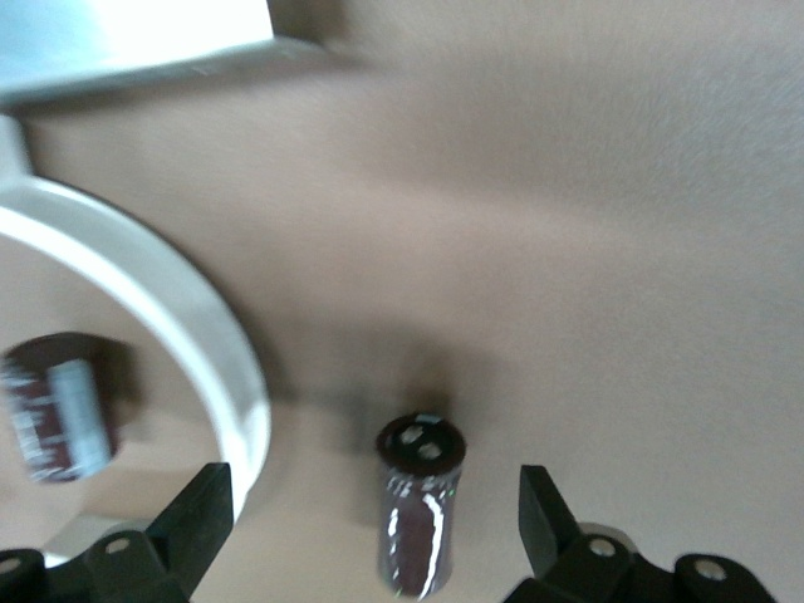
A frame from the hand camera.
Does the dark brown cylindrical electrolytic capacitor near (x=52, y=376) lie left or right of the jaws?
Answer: Left, I think.
